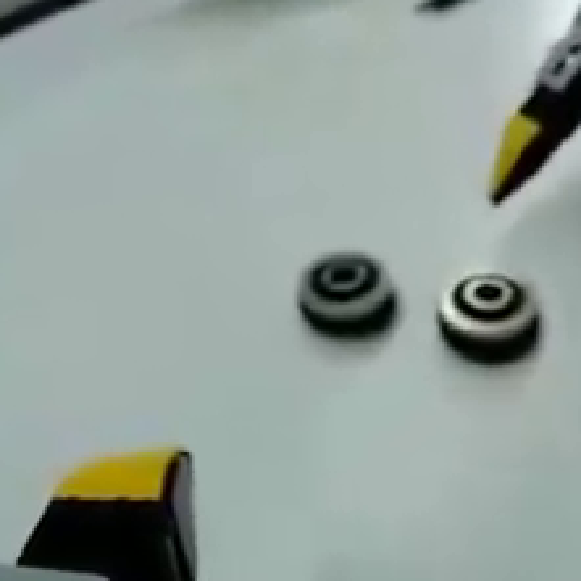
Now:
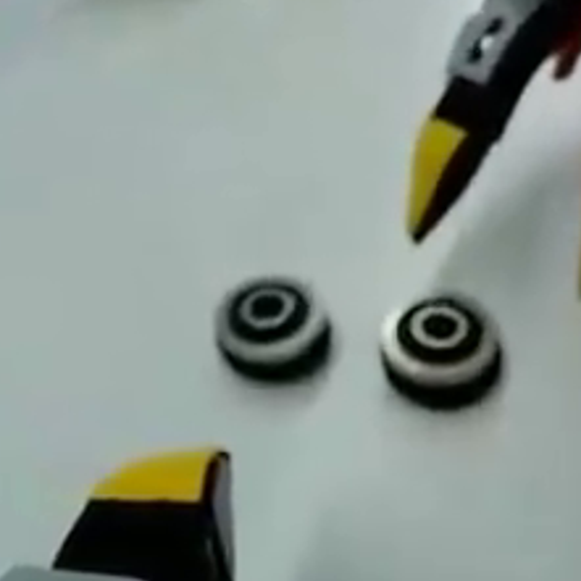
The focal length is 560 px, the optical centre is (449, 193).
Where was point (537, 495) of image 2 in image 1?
[564, 437]
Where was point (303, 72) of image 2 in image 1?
[374, 89]
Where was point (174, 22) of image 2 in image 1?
[251, 42]
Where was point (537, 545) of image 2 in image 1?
[561, 477]
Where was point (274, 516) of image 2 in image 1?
[338, 444]
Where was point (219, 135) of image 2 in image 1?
[298, 141]
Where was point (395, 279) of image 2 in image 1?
[453, 262]
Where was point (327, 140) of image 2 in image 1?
[395, 148]
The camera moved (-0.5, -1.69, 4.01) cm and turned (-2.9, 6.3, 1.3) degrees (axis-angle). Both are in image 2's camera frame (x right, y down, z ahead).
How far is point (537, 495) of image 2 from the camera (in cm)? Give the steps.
In image 1: (564, 437)
Lens distortion: too large to triangulate
Depth by eye ≈ 15.9 cm
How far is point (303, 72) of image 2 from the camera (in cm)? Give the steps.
In image 1: (374, 89)
Lens distortion: too large to triangulate
Depth by eye ≈ 41.7 cm
